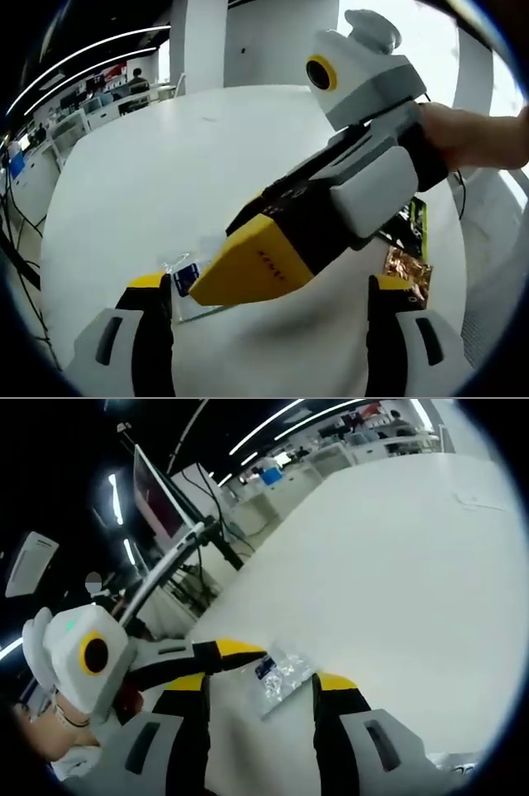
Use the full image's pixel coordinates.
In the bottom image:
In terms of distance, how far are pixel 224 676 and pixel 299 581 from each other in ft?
0.49

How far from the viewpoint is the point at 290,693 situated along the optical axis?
12.6 cm

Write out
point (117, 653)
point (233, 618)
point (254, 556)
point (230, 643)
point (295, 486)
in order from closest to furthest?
point (117, 653), point (230, 643), point (233, 618), point (254, 556), point (295, 486)

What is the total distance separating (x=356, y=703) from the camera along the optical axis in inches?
2.44

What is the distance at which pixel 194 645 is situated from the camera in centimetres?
15.0

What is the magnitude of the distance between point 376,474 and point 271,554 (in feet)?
1.43

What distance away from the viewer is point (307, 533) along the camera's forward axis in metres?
0.31

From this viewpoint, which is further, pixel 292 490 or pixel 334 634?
pixel 292 490

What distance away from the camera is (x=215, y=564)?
1.73 metres

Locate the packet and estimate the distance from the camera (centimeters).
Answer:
[281,676], 14.4 centimeters

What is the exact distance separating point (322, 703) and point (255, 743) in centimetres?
8.6

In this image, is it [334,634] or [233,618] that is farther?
[233,618]

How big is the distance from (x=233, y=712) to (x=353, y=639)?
12.8 centimetres

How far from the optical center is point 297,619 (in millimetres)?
180

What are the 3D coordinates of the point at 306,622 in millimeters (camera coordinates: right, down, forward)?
(44, 24, 170)

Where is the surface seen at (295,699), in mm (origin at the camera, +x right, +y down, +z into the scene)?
(27, 79, 120)

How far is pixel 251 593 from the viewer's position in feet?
0.93

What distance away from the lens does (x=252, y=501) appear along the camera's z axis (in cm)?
298.3
